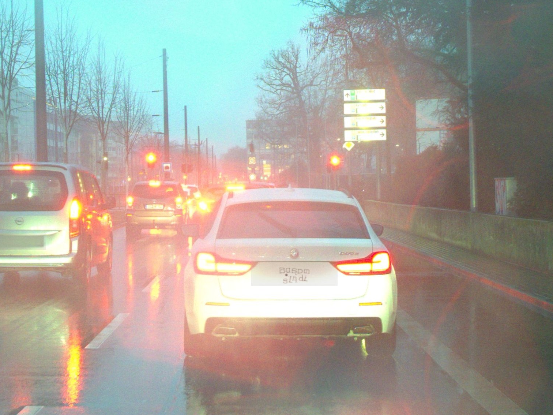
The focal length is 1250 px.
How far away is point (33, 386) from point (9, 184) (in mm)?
2780

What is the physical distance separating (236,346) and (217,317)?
0.89ft

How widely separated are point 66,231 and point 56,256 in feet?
1.20

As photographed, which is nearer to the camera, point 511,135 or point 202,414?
point 202,414

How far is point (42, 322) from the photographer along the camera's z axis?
17.3 m

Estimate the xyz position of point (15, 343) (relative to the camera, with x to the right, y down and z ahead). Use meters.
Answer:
(-3.60, 1.86, 17.31)

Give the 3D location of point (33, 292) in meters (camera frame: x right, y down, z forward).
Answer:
(-3.37, 1.18, 17.35)

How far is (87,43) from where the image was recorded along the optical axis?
135 ft

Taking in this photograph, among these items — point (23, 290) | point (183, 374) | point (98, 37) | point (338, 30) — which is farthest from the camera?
point (338, 30)

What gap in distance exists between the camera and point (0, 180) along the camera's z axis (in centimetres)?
1746

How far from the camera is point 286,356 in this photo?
9.88 meters

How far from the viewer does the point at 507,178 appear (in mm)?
31020

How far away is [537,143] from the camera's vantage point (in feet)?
81.8

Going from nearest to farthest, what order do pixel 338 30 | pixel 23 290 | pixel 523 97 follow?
1. pixel 23 290
2. pixel 523 97
3. pixel 338 30

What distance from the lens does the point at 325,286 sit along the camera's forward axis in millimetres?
9987

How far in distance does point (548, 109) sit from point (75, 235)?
34.1 feet

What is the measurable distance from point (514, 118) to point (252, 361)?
52.0 feet

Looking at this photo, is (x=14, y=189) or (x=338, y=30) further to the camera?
(x=338, y=30)

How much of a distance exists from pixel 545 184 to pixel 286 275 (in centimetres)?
1632

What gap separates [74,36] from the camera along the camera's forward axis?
136ft

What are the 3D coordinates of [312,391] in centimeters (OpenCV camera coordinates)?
(28, 143, 985)

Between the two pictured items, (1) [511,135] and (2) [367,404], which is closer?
(2) [367,404]

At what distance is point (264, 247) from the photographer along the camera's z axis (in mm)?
9984
